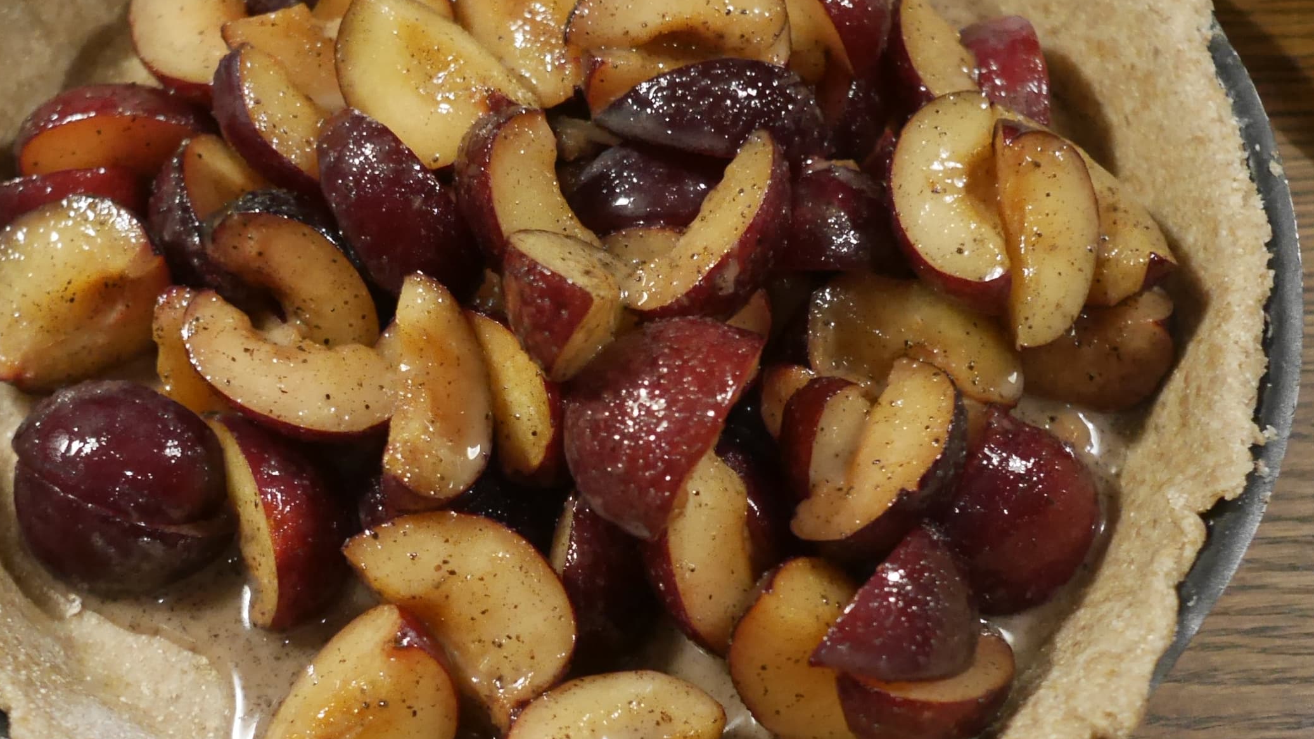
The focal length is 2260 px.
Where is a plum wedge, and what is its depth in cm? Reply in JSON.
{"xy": [476, 603], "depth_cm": 39.1}
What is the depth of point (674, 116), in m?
0.401
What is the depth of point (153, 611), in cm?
41.8
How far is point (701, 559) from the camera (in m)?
0.388
